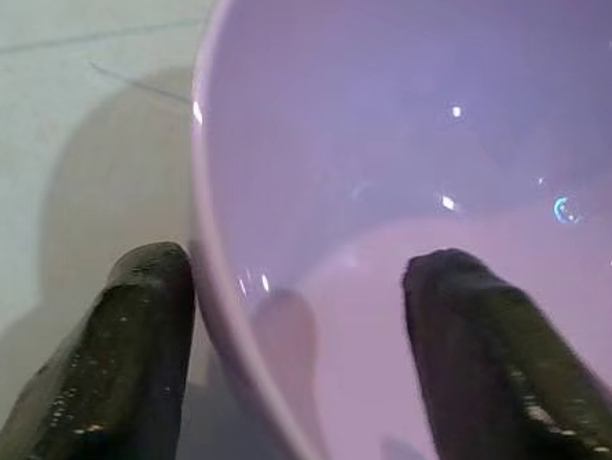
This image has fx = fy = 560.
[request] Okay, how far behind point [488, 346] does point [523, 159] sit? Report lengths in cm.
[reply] ~9.4 cm
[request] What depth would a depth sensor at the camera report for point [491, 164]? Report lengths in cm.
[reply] ~16.5 cm
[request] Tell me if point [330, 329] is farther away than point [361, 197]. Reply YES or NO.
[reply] NO
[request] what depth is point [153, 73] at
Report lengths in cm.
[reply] ~16.7 cm
